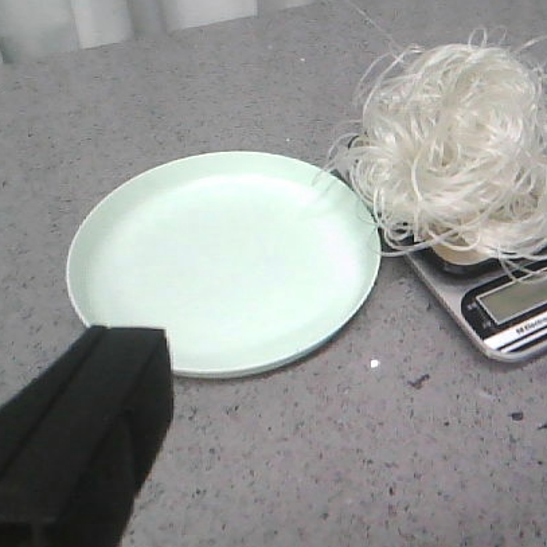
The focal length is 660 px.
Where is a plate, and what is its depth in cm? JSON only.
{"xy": [243, 254], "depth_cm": 41.7}
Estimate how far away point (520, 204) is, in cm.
39.9
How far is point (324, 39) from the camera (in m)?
0.638
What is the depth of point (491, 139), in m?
0.369
